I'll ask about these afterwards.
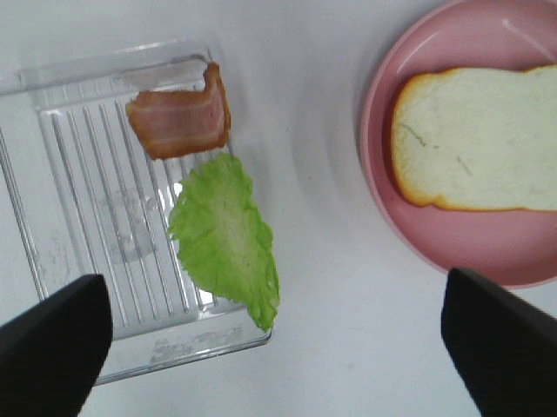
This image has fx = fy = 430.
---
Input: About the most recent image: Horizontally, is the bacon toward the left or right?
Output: Left.
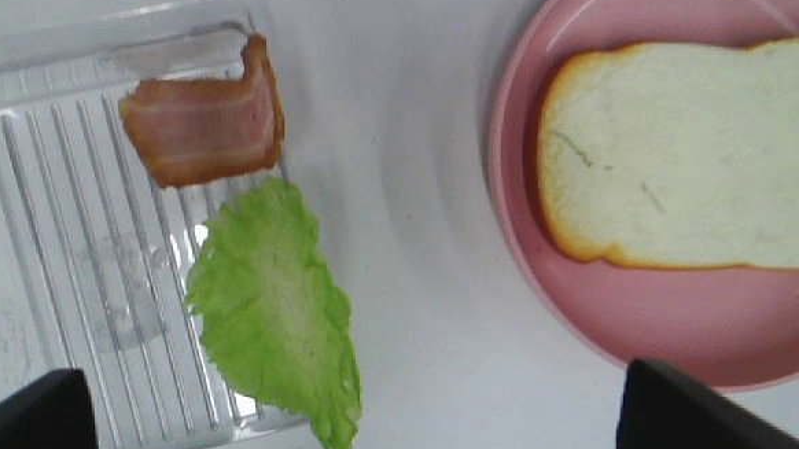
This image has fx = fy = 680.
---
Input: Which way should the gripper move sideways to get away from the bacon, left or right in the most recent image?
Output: Right.
